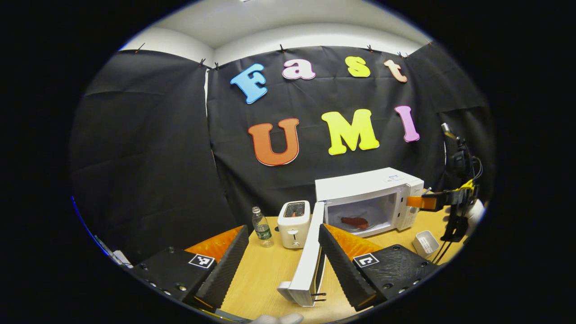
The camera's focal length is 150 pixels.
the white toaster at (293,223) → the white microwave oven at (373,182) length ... 33.8 centimetres
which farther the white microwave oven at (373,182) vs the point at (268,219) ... the point at (268,219)
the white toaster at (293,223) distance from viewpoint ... 44.8 centimetres
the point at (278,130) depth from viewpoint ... 83.3 centimetres
